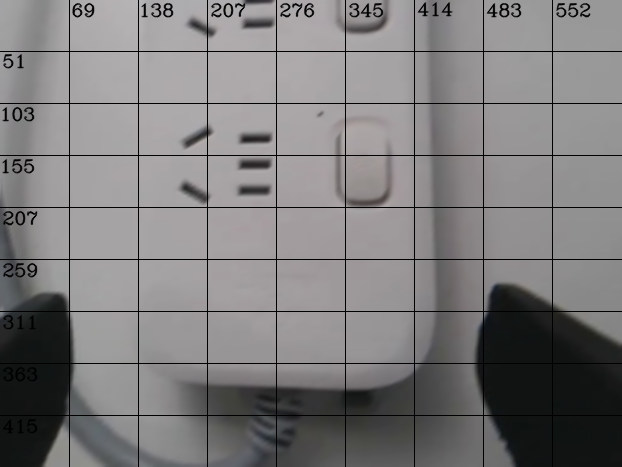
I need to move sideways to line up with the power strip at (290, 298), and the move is 3 mm right.
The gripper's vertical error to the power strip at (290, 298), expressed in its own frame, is 4 mm up.
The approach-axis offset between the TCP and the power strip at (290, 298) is 16 mm.
